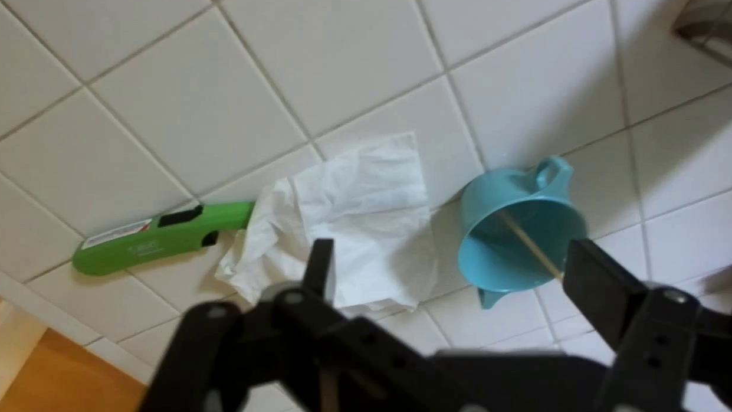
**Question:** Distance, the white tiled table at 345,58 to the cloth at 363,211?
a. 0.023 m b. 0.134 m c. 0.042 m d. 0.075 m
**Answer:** b. 0.134 m

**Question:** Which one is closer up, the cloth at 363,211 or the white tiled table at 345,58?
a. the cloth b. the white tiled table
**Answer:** b. the white tiled table

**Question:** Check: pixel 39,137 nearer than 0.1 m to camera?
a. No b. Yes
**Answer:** a. No

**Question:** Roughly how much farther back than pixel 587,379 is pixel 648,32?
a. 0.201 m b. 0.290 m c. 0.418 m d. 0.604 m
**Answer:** a. 0.201 m

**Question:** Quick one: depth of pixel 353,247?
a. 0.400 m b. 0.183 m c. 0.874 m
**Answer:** a. 0.400 m

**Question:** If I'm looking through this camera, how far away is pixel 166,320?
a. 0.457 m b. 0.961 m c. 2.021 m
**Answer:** a. 0.457 m

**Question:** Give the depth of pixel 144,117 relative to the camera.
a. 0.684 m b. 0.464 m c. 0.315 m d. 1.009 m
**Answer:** c. 0.315 m

